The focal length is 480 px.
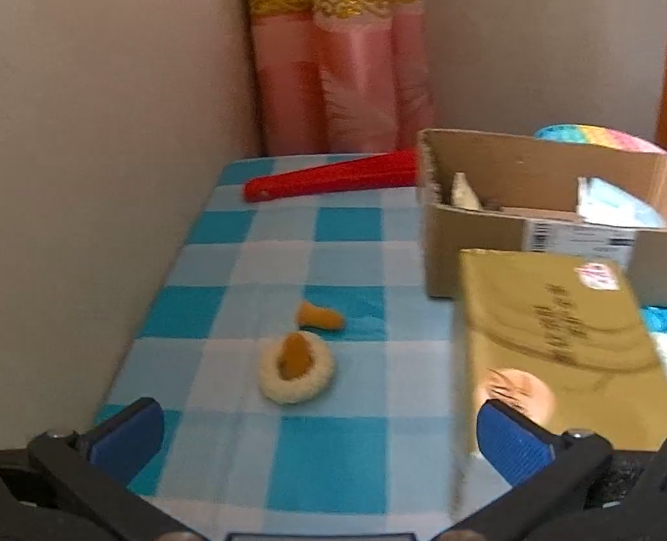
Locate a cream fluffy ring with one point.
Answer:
[296, 389]

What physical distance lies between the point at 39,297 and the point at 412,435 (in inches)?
7.69

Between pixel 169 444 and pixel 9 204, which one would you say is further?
pixel 169 444

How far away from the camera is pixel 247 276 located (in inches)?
13.59

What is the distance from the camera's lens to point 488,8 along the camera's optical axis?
37.85 inches

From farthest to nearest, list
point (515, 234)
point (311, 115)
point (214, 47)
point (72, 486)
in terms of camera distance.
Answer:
point (311, 115) → point (214, 47) → point (515, 234) → point (72, 486)

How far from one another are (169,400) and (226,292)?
0.322ft

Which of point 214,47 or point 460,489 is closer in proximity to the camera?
point 460,489

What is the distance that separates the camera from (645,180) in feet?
1.16

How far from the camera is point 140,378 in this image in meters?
0.27

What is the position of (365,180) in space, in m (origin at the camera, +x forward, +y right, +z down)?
(0.444, 0.030, -0.084)

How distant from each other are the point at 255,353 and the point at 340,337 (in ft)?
0.17

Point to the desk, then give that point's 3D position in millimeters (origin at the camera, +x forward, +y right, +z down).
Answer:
(333, 456), at (220, 0, 90)

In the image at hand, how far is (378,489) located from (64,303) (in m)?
0.18

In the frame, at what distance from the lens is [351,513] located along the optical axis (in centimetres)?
19.4

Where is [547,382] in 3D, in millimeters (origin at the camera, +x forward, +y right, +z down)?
(171, 84, 43)

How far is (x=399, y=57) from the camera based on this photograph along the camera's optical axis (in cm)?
59.6

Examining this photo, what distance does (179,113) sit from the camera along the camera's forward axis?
1.243 feet

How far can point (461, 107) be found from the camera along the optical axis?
1.11 metres
